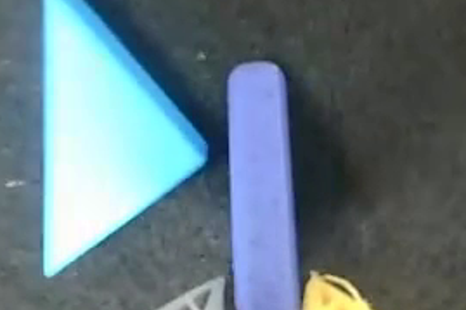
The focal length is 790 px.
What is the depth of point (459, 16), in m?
0.11
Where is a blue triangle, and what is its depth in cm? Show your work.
Position in the image: (120, 141)
Opposite edges: (44, 127), (192, 126)
Apparent span = √((192 − 44)² + (127 − 126)²) = 148 px
True span ≈ 2.2 cm
Distance from the camera = focal length × true span ÷ apparent span = 790 × 2.2 ÷ 148 = 11.7 cm
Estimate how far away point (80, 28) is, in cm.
11.1
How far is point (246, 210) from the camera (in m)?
0.12
